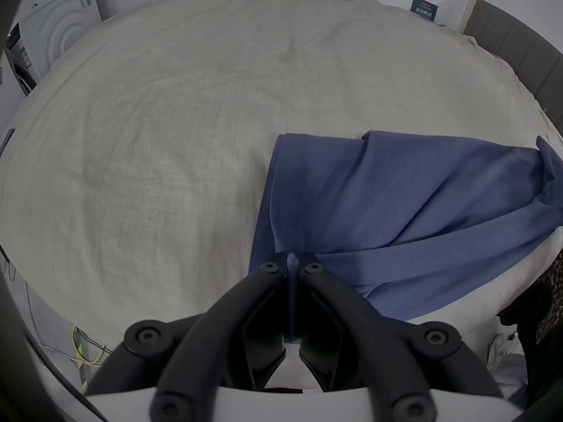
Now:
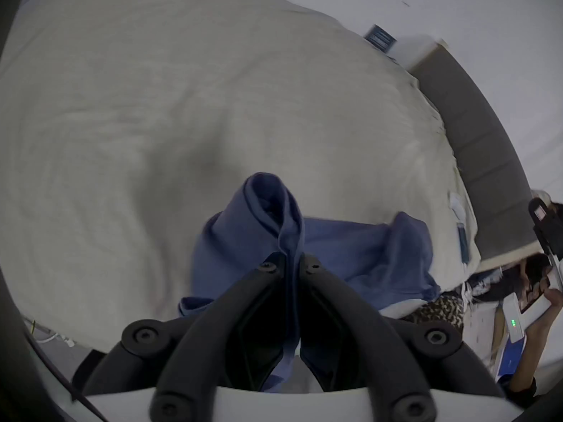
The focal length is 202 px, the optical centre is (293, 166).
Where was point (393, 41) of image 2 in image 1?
[435, 8]
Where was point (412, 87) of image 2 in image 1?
[472, 44]
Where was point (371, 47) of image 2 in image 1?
[419, 17]
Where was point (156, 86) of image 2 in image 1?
[254, 48]
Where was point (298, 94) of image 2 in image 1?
[391, 48]
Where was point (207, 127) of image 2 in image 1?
[327, 71]
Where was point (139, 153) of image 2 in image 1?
[258, 96]
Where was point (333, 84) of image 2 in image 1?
[413, 42]
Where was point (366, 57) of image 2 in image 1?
[423, 24]
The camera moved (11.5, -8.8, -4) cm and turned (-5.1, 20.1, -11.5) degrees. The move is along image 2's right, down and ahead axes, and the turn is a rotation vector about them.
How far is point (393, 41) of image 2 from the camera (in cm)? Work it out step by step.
In image 1: (435, 8)
Lens distortion: too large to triangulate
Estimated depth ≈ 98.4 cm
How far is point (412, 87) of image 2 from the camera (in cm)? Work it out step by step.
In image 1: (472, 44)
Lens distortion: too large to triangulate
Estimated depth ≈ 87.3 cm
